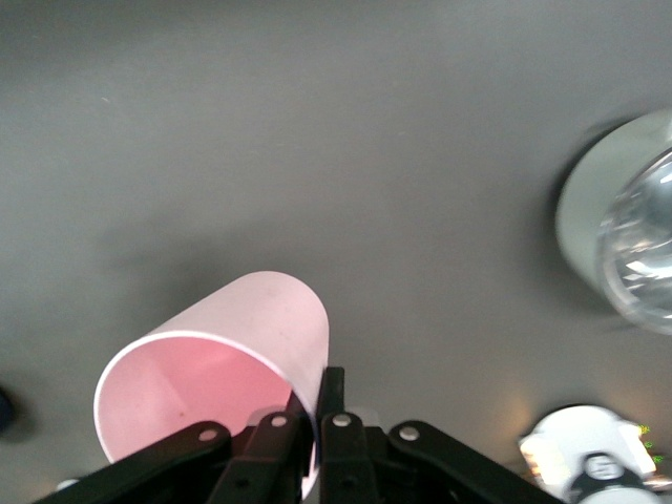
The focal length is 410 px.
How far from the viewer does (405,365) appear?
680 millimetres

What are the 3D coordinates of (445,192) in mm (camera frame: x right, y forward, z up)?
(146, 557, 84)

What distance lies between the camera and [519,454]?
0.740m

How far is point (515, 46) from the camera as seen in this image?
0.479 metres

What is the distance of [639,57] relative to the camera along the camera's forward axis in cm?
47.4

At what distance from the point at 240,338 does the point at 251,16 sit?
47.9cm

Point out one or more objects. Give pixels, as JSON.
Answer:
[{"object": "cup", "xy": [243, 357]}]

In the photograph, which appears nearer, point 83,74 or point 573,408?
point 83,74

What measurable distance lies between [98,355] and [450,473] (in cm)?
79.3

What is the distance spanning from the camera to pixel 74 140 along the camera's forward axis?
56.5 cm

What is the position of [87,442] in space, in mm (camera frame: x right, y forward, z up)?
(-514, 823, -387)

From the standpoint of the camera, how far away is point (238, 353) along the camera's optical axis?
21.1 centimetres

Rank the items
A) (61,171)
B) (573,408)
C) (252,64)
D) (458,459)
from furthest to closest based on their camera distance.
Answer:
(573,408), (61,171), (252,64), (458,459)

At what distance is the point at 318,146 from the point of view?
546 mm

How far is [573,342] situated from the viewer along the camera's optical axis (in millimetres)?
636

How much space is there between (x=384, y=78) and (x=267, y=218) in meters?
0.250

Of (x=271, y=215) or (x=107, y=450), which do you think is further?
(x=271, y=215)

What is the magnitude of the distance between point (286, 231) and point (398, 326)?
0.233 meters
